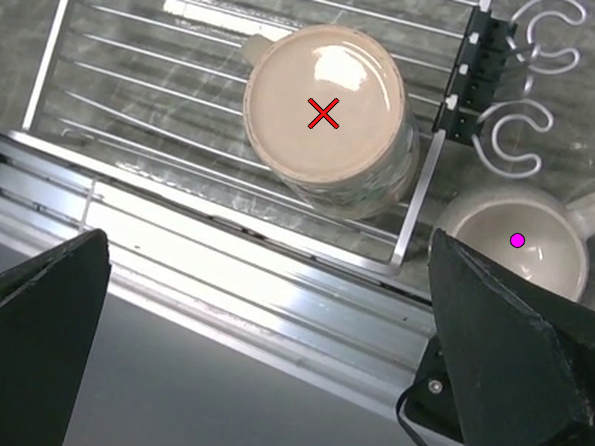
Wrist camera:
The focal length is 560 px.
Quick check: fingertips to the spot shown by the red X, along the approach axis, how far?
10.3 cm
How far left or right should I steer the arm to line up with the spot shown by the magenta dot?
Right 14.8 cm
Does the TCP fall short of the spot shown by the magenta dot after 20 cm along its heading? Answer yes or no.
No
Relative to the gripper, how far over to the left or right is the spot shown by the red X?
Right 2.1 cm
